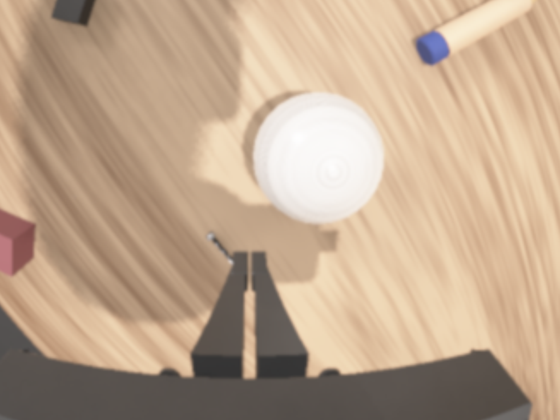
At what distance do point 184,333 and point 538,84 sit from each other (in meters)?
0.279

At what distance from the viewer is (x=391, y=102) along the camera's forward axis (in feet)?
0.576

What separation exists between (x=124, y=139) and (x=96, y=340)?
140 millimetres

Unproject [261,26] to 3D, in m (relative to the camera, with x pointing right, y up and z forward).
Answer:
(-0.008, 0.089, 0.158)

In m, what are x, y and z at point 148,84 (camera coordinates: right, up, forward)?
(-0.066, 0.062, 0.162)

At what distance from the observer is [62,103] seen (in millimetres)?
159

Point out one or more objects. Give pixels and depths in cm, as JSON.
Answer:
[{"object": "block", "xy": [76, 2], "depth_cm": 13.2}, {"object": "ball", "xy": [319, 158], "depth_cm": 12.5}, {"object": "bolt", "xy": [216, 242], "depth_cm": 18.8}, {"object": "marker", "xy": [476, 24], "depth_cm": 15.0}]

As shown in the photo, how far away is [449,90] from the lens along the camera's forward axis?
0.176 meters

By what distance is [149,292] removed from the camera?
0.654 ft

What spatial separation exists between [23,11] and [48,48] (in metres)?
0.032

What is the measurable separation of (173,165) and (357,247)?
11.1cm

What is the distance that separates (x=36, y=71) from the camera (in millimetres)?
152

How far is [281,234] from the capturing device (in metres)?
0.194

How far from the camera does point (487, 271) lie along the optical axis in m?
0.219

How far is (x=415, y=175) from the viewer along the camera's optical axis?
0.190 meters
